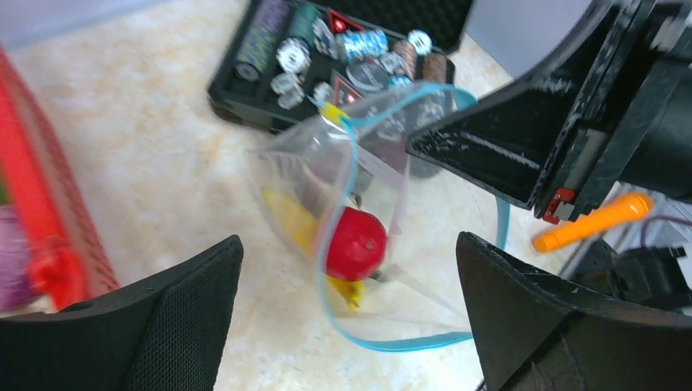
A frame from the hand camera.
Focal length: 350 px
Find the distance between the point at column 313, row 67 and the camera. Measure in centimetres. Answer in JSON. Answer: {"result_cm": 49}
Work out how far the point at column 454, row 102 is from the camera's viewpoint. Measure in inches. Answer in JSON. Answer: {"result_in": 8}
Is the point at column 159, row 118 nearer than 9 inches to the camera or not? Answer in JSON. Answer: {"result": false}
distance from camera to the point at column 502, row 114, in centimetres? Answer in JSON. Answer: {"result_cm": 18}
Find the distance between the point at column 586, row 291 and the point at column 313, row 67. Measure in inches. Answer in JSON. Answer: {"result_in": 18}
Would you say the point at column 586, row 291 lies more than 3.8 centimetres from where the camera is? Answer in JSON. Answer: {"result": true}
